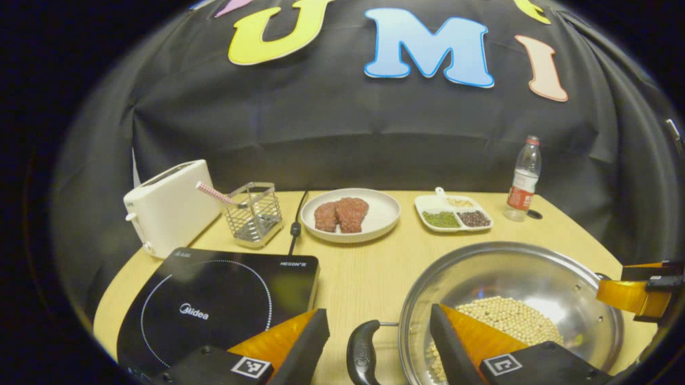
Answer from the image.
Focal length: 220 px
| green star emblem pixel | can't see any green star emblem |
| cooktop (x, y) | (x=211, y=305) |
